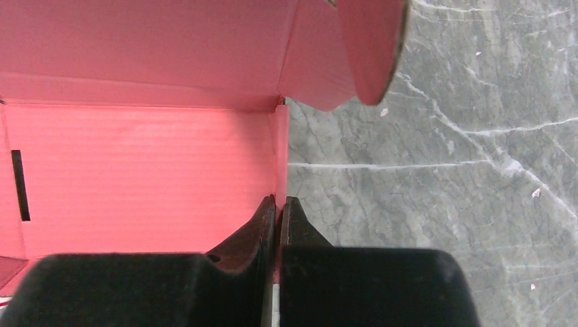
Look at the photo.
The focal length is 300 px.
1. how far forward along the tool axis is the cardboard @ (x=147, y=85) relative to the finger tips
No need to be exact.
Roughly 3 cm.
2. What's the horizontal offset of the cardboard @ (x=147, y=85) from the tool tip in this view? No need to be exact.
Looks like 6 cm to the left.
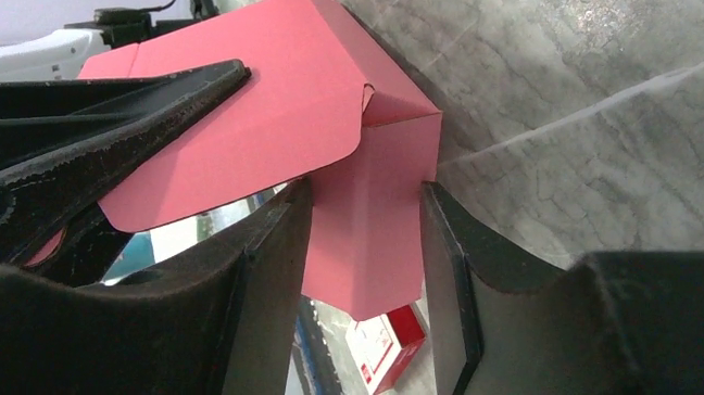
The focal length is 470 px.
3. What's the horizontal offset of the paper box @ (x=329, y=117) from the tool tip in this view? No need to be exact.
Looks like 1 cm to the left.
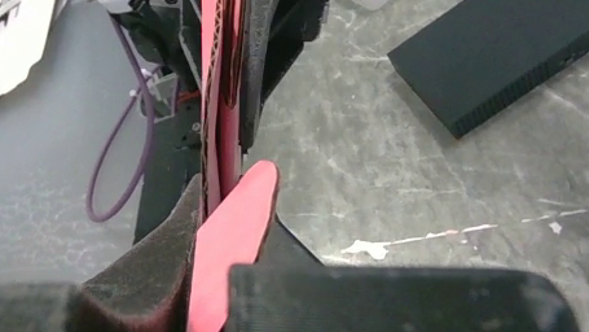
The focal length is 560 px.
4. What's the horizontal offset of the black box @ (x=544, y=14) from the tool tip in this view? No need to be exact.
Looks like 23 cm to the right.
